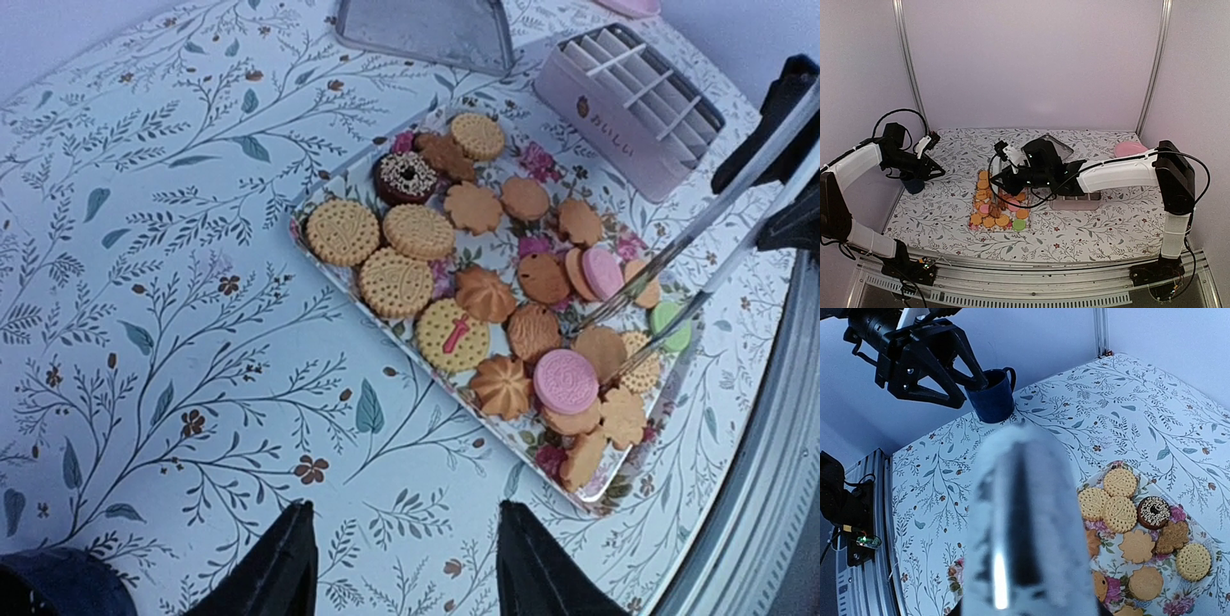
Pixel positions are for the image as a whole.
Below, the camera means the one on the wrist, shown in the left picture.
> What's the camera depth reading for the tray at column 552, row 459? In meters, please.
0.261 m
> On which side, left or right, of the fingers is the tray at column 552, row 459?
right
